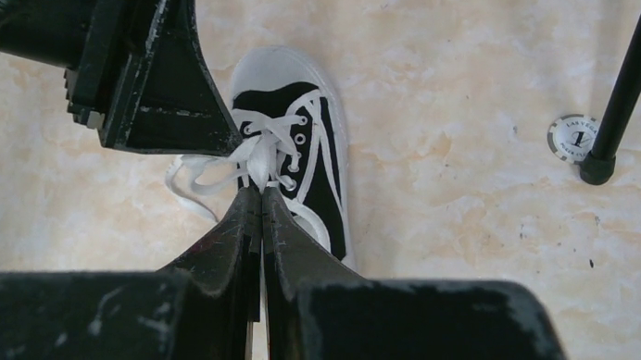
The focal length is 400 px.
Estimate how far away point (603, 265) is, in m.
0.282
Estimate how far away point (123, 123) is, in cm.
19.2
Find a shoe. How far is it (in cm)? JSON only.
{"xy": [289, 156], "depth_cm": 30.3}
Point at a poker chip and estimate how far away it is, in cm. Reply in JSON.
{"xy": [572, 132], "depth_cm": 30.5}
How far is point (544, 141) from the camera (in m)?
0.311
